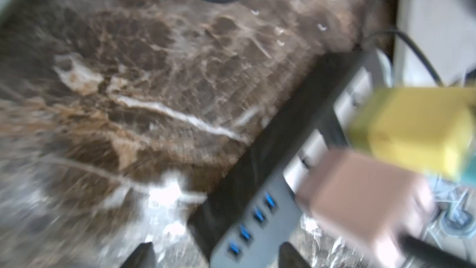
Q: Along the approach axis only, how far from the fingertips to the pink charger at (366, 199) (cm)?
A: Estimated 0.9cm.
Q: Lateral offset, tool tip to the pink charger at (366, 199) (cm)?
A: 7.2cm right, roughly.
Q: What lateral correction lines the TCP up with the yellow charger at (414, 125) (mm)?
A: Probably 99mm right.
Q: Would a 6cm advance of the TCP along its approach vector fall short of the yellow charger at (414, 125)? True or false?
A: False
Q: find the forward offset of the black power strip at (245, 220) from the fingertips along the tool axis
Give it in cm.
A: 1.5cm ahead.
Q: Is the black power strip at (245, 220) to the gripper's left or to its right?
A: I'd say right.
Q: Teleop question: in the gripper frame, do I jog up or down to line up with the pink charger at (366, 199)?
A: It's up.
